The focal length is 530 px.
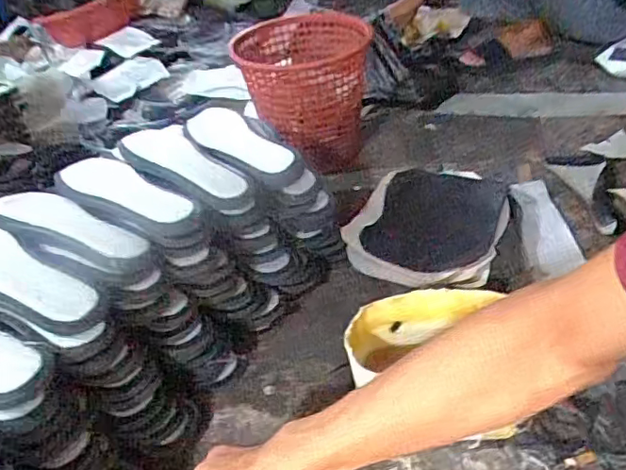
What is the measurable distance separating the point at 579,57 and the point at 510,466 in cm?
104.7

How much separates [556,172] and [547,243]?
20.6 centimetres

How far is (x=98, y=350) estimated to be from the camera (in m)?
0.52

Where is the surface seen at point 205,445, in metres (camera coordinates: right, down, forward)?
(-0.127, 0.250, 0.635)

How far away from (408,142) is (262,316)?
1.709 feet

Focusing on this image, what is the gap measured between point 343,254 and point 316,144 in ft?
0.93

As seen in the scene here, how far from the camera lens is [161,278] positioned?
579 millimetres

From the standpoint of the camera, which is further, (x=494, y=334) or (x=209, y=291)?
(x=209, y=291)

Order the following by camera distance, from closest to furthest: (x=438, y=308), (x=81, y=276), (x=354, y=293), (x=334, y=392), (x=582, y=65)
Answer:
1. (x=81, y=276)
2. (x=438, y=308)
3. (x=334, y=392)
4. (x=354, y=293)
5. (x=582, y=65)

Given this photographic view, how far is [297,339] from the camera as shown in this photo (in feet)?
2.40

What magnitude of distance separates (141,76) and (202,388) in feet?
3.51

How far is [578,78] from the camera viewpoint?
1.20 metres

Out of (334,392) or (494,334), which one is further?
(334,392)

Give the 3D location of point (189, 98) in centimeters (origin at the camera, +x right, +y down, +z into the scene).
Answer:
(-31.7, -35.2, 141.1)

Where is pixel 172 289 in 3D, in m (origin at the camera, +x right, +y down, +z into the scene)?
(-0.153, 0.060, 0.595)

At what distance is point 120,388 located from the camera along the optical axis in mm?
549

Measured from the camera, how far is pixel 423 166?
101.1 cm

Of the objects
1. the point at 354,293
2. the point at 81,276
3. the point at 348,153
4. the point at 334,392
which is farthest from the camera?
the point at 348,153

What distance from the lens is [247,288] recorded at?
0.69 meters

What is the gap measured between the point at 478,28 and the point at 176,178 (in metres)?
1.08

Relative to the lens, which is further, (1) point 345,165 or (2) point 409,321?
(1) point 345,165

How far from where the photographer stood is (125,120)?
1.33 metres

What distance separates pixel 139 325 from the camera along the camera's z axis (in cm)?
56.0
